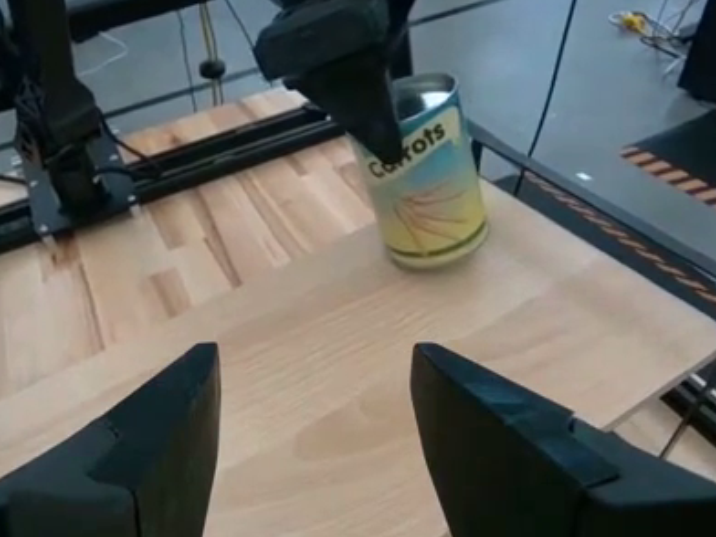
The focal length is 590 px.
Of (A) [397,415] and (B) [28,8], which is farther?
(B) [28,8]

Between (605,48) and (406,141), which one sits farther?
(605,48)

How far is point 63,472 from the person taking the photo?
0.186 feet

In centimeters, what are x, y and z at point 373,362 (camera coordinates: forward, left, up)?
(34.5, -0.7, -5.4)

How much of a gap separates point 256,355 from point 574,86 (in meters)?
2.69

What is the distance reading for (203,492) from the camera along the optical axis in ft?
0.29

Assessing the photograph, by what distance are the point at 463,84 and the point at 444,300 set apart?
259.8 centimetres

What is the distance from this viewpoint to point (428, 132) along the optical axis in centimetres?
33.7

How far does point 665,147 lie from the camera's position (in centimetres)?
230.9

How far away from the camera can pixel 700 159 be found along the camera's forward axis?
2.23m

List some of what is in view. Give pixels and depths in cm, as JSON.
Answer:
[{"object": "yellow-labelled can", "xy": [430, 178], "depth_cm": 35.2}]

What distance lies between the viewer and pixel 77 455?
60 millimetres

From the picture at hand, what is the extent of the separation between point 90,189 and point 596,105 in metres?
2.36

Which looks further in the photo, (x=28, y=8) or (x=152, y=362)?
(x=28, y=8)

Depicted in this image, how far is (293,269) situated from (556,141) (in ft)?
7.20

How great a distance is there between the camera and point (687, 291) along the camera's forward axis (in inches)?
15.21

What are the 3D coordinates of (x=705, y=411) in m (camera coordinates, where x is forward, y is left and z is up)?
(0.473, -0.249, -0.104)

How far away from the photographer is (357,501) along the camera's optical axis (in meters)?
0.28
